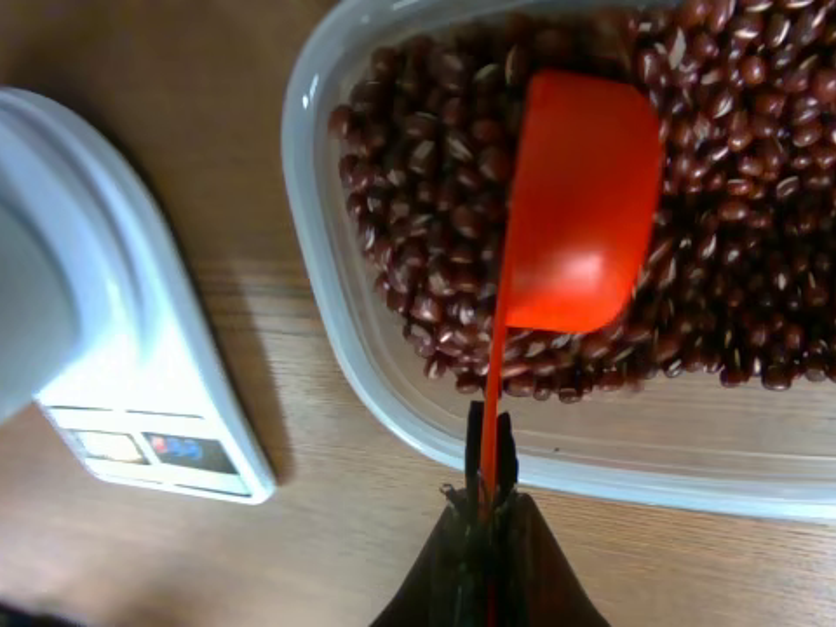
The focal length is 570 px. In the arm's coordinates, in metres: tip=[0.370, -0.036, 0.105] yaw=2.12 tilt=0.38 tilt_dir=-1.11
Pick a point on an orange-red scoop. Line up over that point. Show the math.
Orange-red scoop: pixel (587, 159)
Going straight down, the gripper lands at: (589, 359)
Gap right in the picture ~ 0.001 m
Gap up in the picture ~ 0.053 m
Picture right, in the arm's axes = (cos(yaw), sin(yaw)) = (cos(2.12), sin(2.12)) = (-0.522, 0.853)
Picture up, in the arm's axes = (-sin(yaw), cos(yaw)) = (-0.853, -0.522)
Move = gap right * picture right + gap up * picture up = 0.001 * (-0.522, 0.853) + 0.053 * (-0.853, -0.522) = (-0.046, -0.027) m
Target = tip + move = (0.370, -0.036) + (-0.046, -0.027) = (0.324, -0.063) m
Length of the move = sqrt((-0.046)**2 + (-0.027)**2) = 0.053 m
Already lined up (within 0.02 m)? 0.053 >= 0.02, so no
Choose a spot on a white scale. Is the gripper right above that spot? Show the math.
White scale: pixel (143, 410)
Going straight down, the gripper lands at: (589, 359)
Gap right in the picture ~ -0.243 m
Gap up in the picture ~ -0.094 m
Picture right, in the arm's axes = (cos(yaw), sin(yaw)) = (cos(2.12), sin(2.12)) = (-0.522, 0.853)
Picture up, in the arm's axes = (-sin(yaw), cos(yaw)) = (-0.853, -0.522)
Move = gap right * picture right + gap up * picture up = -0.243 * (-0.522, 0.853) + (-0.094) * (-0.853, -0.522) = (0.207, -0.158) m
Target = tip + move = (0.370, -0.036) + (0.207, -0.158) = (0.577, -0.194) m
Length of the move = sqrt(0.207**2 + (-0.158)**2) = 0.260 m
Lined up (within 0.02 m)? 0.260 >= 0.02, so no
